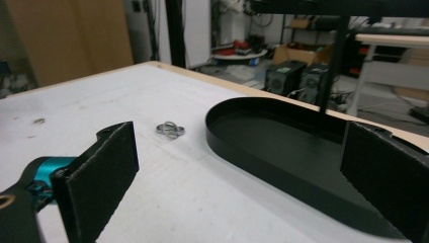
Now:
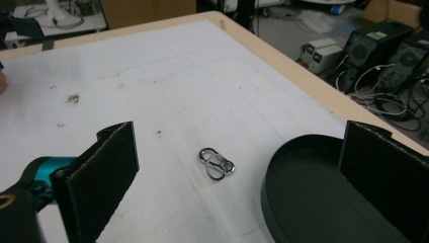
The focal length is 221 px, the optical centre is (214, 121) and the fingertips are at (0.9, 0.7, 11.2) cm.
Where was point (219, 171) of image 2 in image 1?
[173, 133]
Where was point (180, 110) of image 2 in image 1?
[136, 112]
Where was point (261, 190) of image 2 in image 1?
[206, 134]
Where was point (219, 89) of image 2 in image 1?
[164, 97]
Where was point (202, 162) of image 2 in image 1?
[160, 132]
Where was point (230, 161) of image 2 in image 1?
[180, 126]
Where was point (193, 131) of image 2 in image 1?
[149, 120]
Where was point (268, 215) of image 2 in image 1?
[216, 141]
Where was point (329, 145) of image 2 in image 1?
[248, 107]
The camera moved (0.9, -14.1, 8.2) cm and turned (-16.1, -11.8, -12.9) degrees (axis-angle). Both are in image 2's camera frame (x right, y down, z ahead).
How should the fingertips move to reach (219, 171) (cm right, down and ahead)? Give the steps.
In image 1: (173, 133)
Lens distortion: small
With the camera's turn undone = (173, 133) rotated by (16.1, 11.8, 12.9) degrees = (224, 66)
Parallax in y = 66 − 171 = -105 px
Pixels from centre = 66 − 121 = -55 px
Depth = (focal length × move down − pixels from centre × move ahead) ÷ parallax = (221 × (-14.1) − (-55) × 8.2) ÷ (-105) = (-3116.1 − (-451)) ÷ (-105) = -2665.1 ÷ (-105) = 25.4 cm
Right of the camera = (x − centre x) × depth ÷ focal length = (219 − 214) × 25.4 ÷ 221 = 0.6 cm
Down from the camera = (y − centre y) × depth ÷ focal length = (171 − 121) × 25.4 ÷ 221 = 5.7 cm
From the fingertips = (right, down, depth) − fingertips = (0.6, 5.7, 25.4) − (0.9, 0.7, 11.2) = (-0.3, 5.0, 14.2) cm
Between the fingers? no
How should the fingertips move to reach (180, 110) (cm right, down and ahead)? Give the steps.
In image 1: (136, 112)
Lens distortion: small
With the camera's turn undone = (136, 112) rotated by (16.1, 11.8, 12.9) degrees = (192, 37)
Parallax in y = 37 − 110 = -73 px
Pixels from centre = 37 − 121 = -84 px
Depth = (focal length × move down − pixels from centre × move ahead) ÷ parallax = (221 × (-14.1) − (-84) × 8.2) ÷ (-73) = (-3116.1 − (-688.8)) ÷ (-73) = -2427.3 ÷ (-73) = 33.3 cm
Right of the camera ≈ -5.1 cm
Down from the camera ≈ -1.5 cm
From the fingertips = (right, down, depth) − fingertips = (-5.1, -1.5, 33.3) − (0.9, 0.7, 11.2) = (-6.0, -2.2, 22.1) cm
Between the fingers? no
